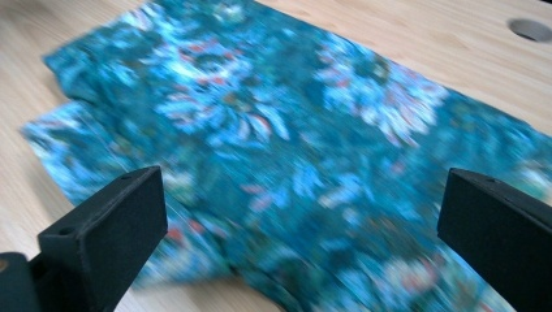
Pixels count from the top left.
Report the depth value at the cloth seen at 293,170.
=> approximately 19.9 centimeters
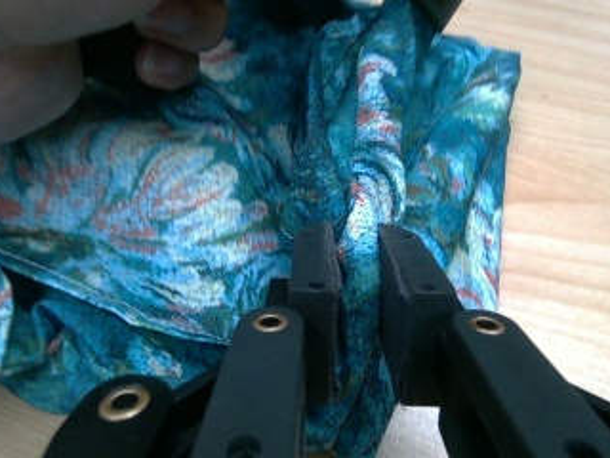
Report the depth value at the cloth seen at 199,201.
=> approximately 12.7 centimeters
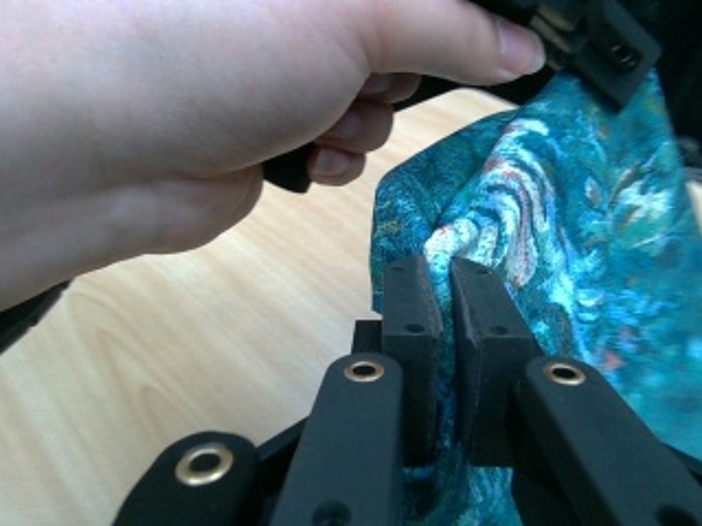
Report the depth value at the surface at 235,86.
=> approximately 10.0 centimeters
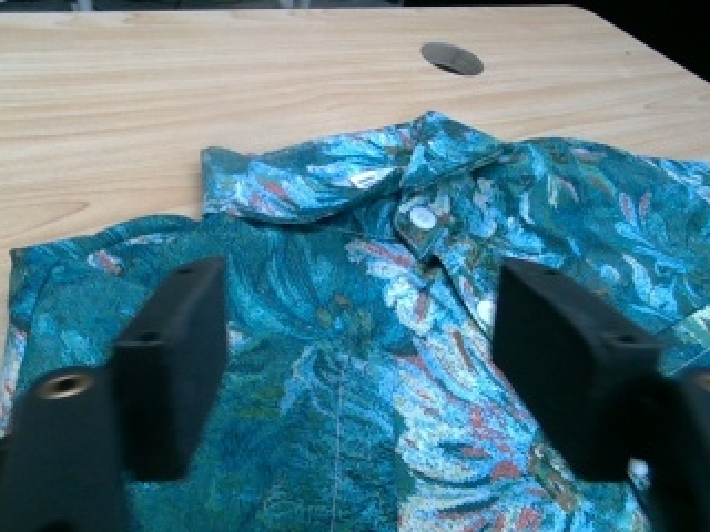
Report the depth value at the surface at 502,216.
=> approximately 25.1 centimeters
